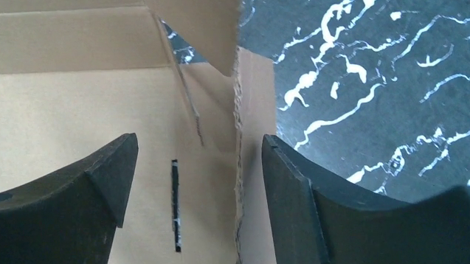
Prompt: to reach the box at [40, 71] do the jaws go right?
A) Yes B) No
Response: B

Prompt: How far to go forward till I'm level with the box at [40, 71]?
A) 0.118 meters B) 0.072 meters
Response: B

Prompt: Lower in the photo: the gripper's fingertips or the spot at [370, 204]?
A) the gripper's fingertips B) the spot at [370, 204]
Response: B

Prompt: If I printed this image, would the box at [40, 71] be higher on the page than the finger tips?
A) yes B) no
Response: A

